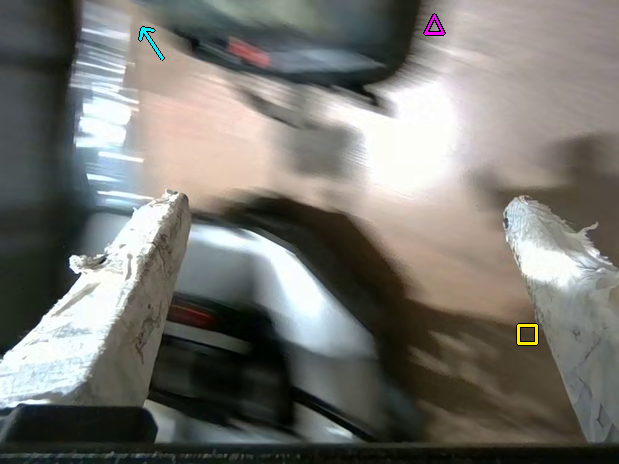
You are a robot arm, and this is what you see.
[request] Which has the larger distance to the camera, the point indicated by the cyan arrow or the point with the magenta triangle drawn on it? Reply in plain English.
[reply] The point indicated by the cyan arrow is the more distant one.
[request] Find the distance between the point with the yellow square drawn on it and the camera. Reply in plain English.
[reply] Close to 64.9 centimeters.
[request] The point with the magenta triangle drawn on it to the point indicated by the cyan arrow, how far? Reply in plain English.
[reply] Around 54.9 centimeters, point to point.
